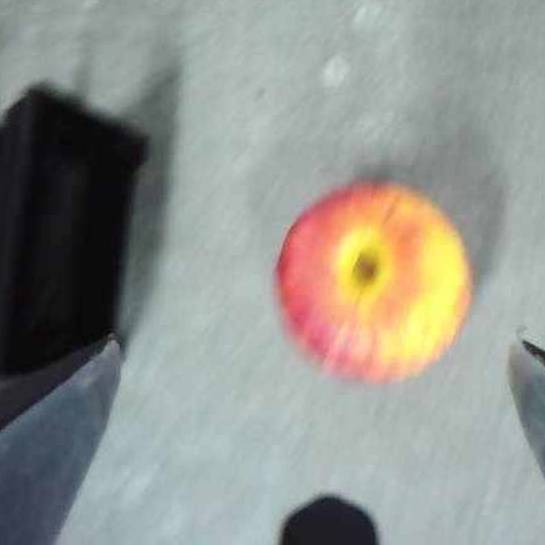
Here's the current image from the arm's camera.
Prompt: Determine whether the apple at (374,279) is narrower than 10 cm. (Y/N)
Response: Y.

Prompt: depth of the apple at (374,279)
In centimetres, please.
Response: About 19.5 cm.

